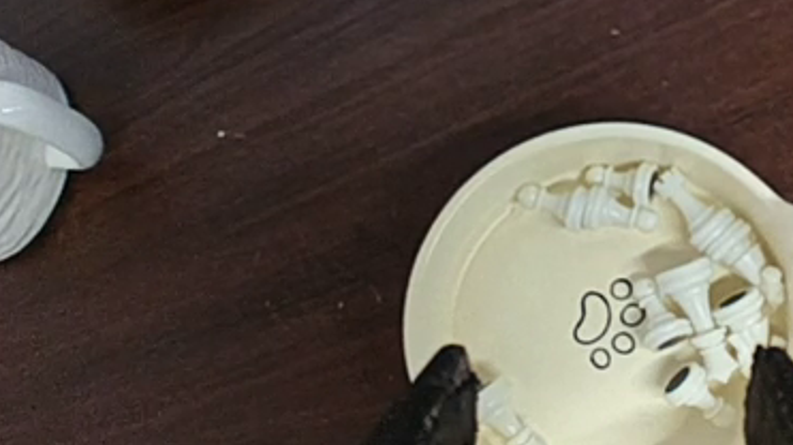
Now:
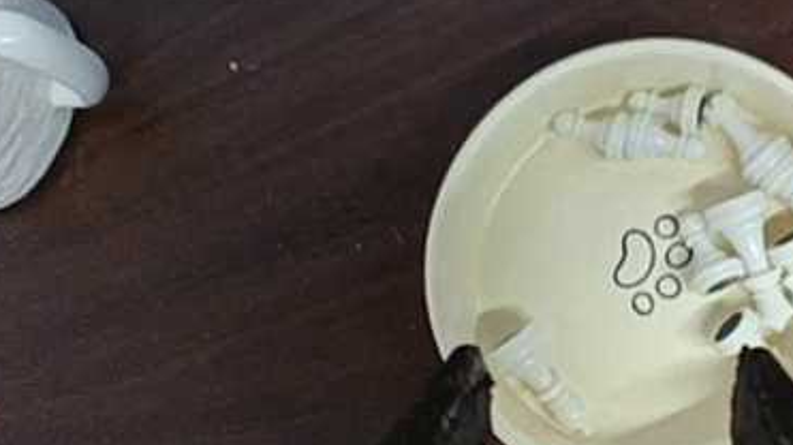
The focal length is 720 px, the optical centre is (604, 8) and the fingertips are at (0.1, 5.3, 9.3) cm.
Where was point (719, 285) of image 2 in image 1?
[669, 342]
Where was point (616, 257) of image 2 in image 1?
[576, 317]
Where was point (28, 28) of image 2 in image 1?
[27, 98]
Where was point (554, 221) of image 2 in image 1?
[519, 284]
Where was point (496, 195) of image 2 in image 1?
[466, 262]
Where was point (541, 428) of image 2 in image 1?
out of view
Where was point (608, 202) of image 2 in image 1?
[568, 267]
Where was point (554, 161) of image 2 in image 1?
[519, 230]
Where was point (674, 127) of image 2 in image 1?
[627, 199]
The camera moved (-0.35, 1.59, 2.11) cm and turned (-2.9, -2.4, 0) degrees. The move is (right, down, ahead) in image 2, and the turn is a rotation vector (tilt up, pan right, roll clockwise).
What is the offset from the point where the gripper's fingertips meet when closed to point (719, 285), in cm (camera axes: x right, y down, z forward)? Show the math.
Match in image 1: (669, 342)
Lens distortion: too large to triangulate
Depth by eye ≈ 19.5 cm
Right of the camera ≈ 3.3 cm
Down from the camera ≈ 8.0 cm
Offset = (right, down, depth) − fingertips = (3.3, 8.0, 19.5) − (0.1, 5.3, 9.3) = (3.2, 2.7, 10.2) cm
Between the fingers? no
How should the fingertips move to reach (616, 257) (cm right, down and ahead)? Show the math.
Match in image 1: (576, 317)
Lens distortion: too large to triangulate
Depth by eye ≈ 20.8 cm
Right of the camera ≈ 0.4 cm
Down from the camera ≈ 7.5 cm
Offset = (right, down, depth) − fingertips = (0.4, 7.5, 20.8) − (0.1, 5.3, 9.3) = (0.3, 2.2, 11.5) cm
Between the fingers? no
